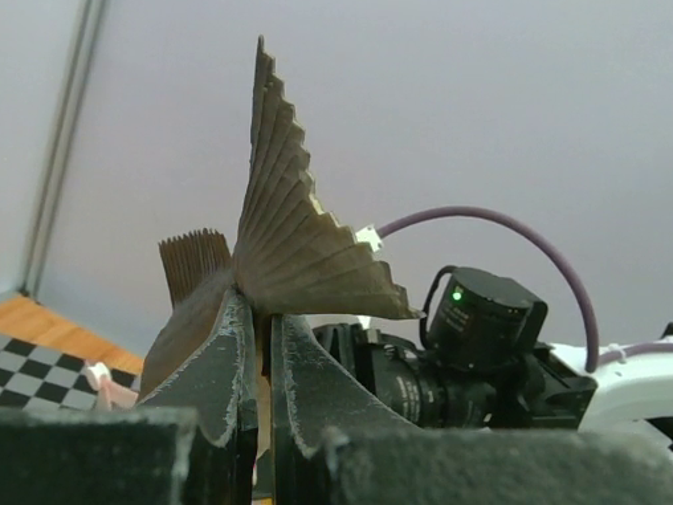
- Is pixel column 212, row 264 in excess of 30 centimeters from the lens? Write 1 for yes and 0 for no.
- 0
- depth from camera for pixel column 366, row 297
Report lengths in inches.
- About 4.5 inches.
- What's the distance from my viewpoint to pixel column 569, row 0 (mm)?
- Roughly 738 millimeters from the viewpoint.
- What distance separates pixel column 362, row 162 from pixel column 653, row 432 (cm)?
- approx 47.0 centimeters
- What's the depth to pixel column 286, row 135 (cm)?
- Roughly 11.7 centimeters from the viewpoint.
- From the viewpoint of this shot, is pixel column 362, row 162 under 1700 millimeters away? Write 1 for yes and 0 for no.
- 1
